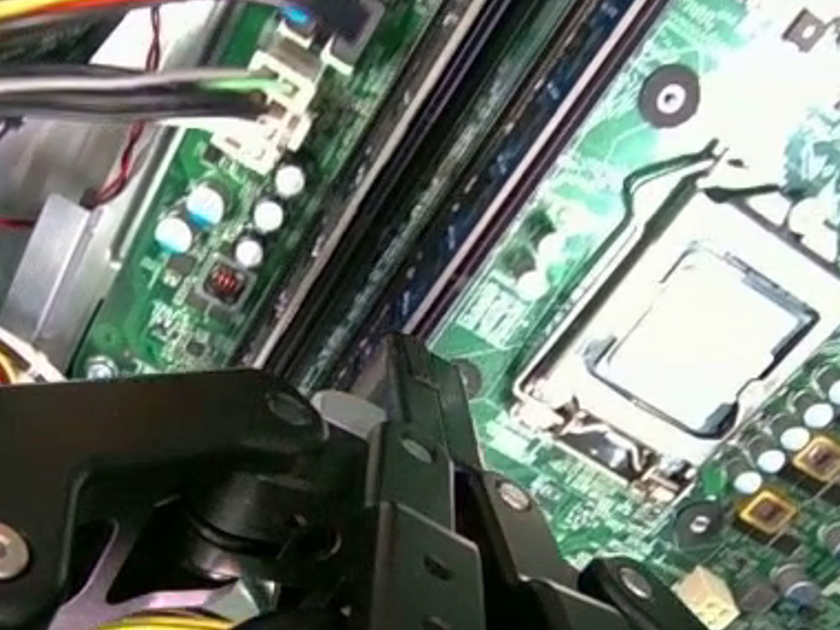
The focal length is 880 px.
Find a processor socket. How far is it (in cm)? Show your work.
Location: (706, 303)
Edges: (617, 435), (765, 217)
Apparent size = sqrt((765 - 617)**2 + (435 - 217)**2) = 263 px
Real size ~ 5.6 cm
Depth = focal length * real size / apparent size = 880 * 5.6 / 263 = 18.7 cm
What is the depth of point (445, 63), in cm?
16.4
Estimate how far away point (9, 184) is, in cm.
20.6
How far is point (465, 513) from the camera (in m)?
0.129
